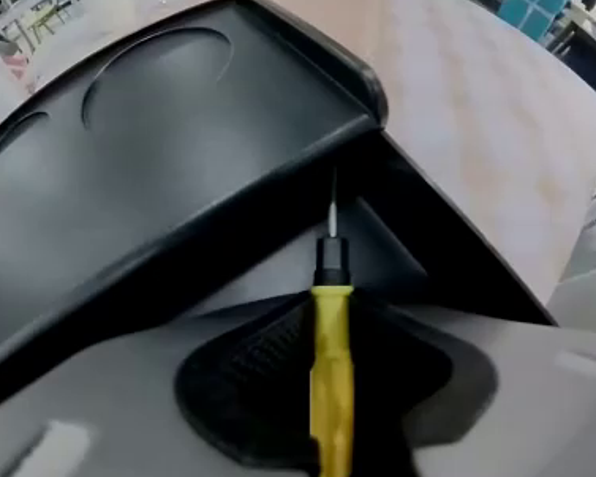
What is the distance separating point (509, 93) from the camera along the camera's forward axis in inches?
6.11

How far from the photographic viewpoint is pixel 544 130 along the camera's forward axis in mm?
143

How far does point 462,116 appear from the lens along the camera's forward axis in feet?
0.492

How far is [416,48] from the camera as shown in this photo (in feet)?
0.572

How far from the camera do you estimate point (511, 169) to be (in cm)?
13.6

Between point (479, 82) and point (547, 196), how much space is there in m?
0.131

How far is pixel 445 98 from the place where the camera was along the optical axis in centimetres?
15.5

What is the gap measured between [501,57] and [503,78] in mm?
55

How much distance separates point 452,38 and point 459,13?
109mm

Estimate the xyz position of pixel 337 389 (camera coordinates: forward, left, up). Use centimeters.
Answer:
(9.5, -1.5, -6.4)

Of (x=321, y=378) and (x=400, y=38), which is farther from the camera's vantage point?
(x=400, y=38)

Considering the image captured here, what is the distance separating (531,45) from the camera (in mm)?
181

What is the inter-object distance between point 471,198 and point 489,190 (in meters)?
0.019

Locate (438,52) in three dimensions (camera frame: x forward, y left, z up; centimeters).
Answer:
(17.2, -14.6, 19.0)

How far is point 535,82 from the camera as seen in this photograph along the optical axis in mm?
159

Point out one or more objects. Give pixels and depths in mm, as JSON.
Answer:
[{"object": "yellow-handled screwdriver", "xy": [331, 378], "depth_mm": 95}]
